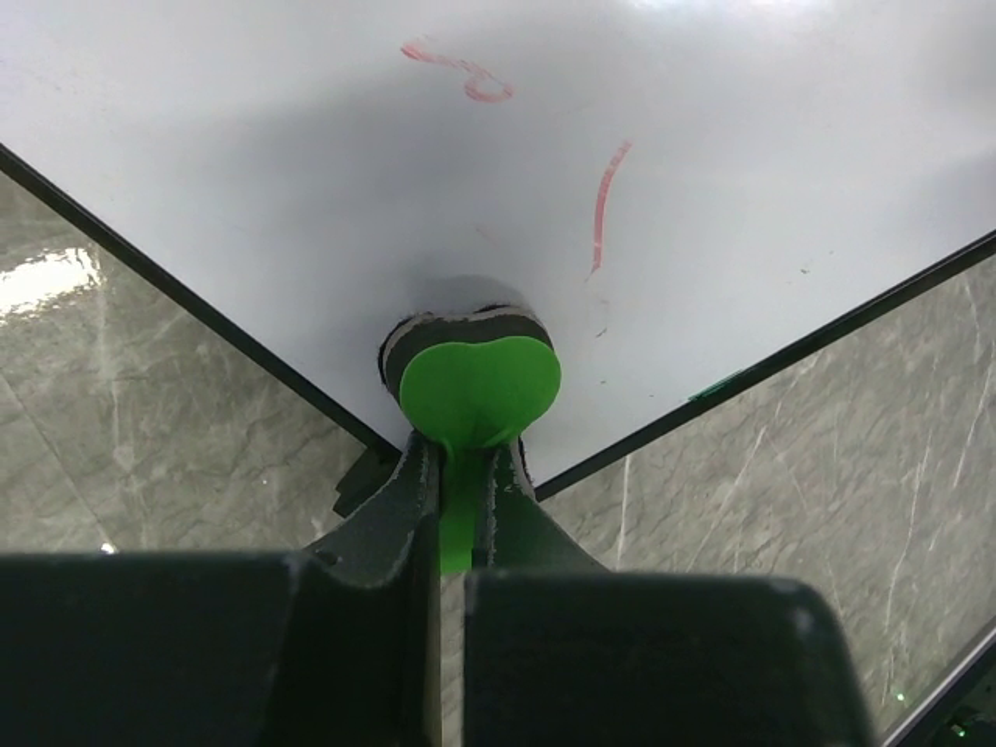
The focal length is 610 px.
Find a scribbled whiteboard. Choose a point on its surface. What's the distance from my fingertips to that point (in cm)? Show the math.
Where the fingertips would meet: pixel (471, 450), depth ≈ 14.9 cm
Scribbled whiteboard: pixel (693, 178), depth ≈ 12.6 cm
Forward = object depth - fingertip depth = 12.6 - 14.9 = -2.3 cm
Right of the fingertips ≈ 4.7 cm
Down from the fingertips ≈ -5.9 cm
Distance = √(forward² + right² + down²) = √((-2.3)² + 4.7² + (-5.9)²) = 7.9 cm
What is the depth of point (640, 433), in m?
0.166
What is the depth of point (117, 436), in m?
0.171
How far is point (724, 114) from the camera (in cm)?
11.9
